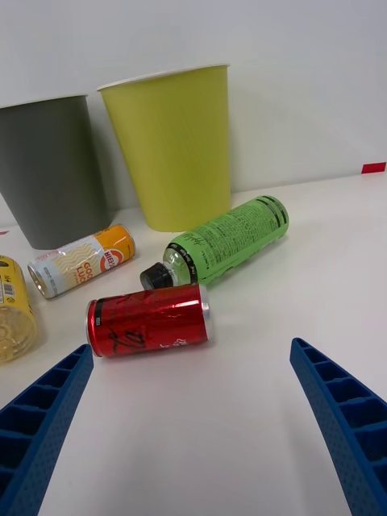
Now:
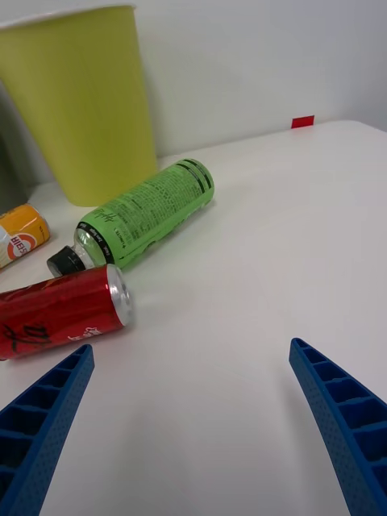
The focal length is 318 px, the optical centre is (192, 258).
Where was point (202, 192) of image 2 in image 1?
[278, 226]
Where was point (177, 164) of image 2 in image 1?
[257, 199]
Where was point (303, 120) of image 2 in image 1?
[374, 166]
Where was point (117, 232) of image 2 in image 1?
[203, 255]
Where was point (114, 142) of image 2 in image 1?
[198, 176]
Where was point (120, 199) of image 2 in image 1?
[206, 226]
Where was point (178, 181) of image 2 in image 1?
[258, 214]
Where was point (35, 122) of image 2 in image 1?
[133, 156]
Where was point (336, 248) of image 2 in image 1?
out of view
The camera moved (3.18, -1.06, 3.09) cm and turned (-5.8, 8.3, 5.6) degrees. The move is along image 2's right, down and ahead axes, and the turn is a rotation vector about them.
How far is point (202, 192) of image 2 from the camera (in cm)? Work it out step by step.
Match in image 1: (278, 226)
Lens distortion: small
With the camera's turn undone = (278, 226) rotated by (5.8, -8.3, -5.6) degrees = (226, 188)
Disparity in x = 226 − 202 = 24 px
Pixels from centre = 226 − 192 = 34 px
Depth = (focal length × move right − pixels from centre × move ahead) / disparity = (318 × 3.18 − 34 × 3.09) / 24 = (1011.24 − 105.06) / 24 = 906.18 / 24 = 37.8 cm
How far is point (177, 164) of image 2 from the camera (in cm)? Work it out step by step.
Match in image 1: (257, 199)
Lens distortion: small
With the camera's turn undone = (257, 199) rotated by (5.8, -8.3, -5.6) degrees = (203, 162)
Disparity in x = 203 − 177 = 26 px
Pixels from centre = 203 − 192 = 11 px
Depth = (focal length × move right − pixels from centre × move ahead) / disparity = (318 × 3.18 − 11 × 3.09) / 26 = (1011.24 − 33.99) / 26 = 977.25 / 26 = 37.6 cm
